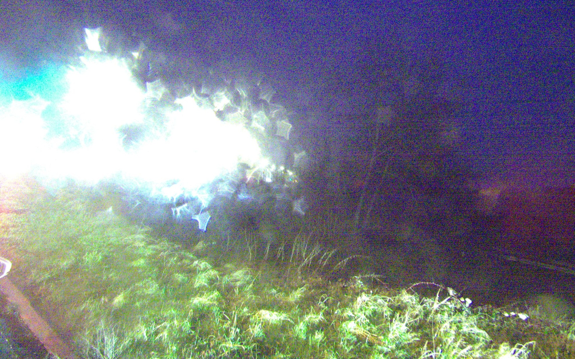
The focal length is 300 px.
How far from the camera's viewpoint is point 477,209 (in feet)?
235

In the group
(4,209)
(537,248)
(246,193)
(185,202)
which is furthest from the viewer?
(537,248)

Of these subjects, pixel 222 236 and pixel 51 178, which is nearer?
pixel 51 178

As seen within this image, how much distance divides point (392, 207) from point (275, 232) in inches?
460

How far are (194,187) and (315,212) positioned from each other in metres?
14.0

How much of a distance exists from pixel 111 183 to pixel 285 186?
88.2 feet

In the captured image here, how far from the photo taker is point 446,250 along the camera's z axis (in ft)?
99.3

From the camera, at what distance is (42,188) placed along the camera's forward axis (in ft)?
35.9

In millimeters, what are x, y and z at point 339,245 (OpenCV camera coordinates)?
(4082, 4550, 24009)

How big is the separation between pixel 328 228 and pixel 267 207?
8.89m

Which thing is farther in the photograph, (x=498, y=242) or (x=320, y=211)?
(x=498, y=242)

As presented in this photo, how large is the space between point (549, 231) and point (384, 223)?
6006 centimetres

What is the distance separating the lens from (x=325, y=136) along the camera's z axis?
7641 centimetres

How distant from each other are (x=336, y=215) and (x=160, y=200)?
15916 mm

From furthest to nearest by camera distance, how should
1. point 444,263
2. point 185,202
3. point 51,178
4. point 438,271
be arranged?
point 185,202 > point 444,263 > point 438,271 > point 51,178

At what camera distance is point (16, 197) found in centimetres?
791

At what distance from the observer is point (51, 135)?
1530cm

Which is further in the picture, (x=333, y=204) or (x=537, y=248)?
(x=537, y=248)

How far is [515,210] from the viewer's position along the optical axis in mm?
77681

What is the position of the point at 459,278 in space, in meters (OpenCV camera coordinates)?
(12.10, 6.17, 20.92)

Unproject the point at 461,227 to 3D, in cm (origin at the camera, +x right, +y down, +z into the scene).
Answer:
(4032, 893, 6877)

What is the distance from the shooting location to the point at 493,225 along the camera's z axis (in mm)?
67757

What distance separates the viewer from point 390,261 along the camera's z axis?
21022 millimetres
